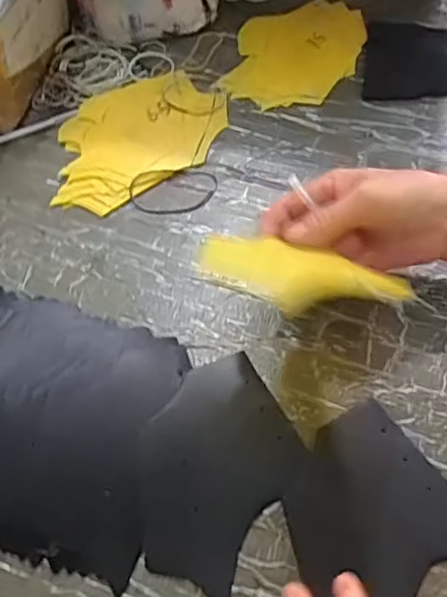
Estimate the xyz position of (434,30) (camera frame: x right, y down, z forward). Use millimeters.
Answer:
(195, -246, 532)

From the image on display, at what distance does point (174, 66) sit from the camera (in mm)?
542

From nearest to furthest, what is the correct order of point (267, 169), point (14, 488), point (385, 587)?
1. point (385, 587)
2. point (14, 488)
3. point (267, 169)

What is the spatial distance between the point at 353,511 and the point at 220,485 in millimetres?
79

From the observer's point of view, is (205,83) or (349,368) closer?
(349,368)

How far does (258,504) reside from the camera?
344 millimetres

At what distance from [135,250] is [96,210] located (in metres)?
0.05

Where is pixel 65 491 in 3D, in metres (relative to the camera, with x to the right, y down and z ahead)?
(-0.093, 0.114, 0.350)

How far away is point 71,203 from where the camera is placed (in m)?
0.47

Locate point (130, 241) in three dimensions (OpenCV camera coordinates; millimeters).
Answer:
(-71, -44, 455)

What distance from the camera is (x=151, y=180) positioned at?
47.6cm

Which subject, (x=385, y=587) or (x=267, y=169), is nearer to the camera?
(x=385, y=587)

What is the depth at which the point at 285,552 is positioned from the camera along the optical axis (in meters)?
0.33

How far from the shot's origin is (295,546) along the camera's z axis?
33.2 cm

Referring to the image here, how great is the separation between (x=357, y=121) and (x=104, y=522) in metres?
0.36

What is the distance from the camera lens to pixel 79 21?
0.57m

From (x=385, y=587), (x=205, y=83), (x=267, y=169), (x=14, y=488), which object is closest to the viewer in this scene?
(x=385, y=587)

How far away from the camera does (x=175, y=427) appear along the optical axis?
360mm

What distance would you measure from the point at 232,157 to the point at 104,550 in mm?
308

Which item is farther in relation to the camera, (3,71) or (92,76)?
(92,76)

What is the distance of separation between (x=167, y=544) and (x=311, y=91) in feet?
1.25

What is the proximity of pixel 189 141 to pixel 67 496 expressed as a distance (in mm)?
291

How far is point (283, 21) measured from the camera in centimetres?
56.0
